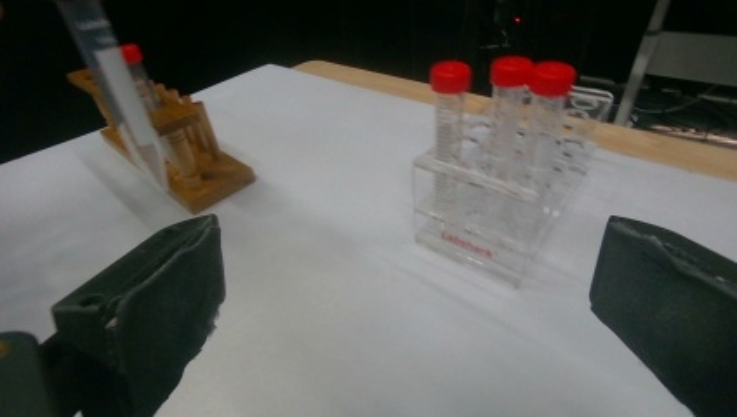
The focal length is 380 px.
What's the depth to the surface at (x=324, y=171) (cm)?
I'd estimate 37.2cm.
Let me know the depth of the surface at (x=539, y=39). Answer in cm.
Roughly 182.7cm from the viewpoint.
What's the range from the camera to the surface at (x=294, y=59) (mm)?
It's roughly 1497mm from the lens.
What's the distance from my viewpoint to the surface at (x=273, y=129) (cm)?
It's 45.5cm away.
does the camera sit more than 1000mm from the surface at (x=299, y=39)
yes
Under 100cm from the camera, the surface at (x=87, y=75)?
yes
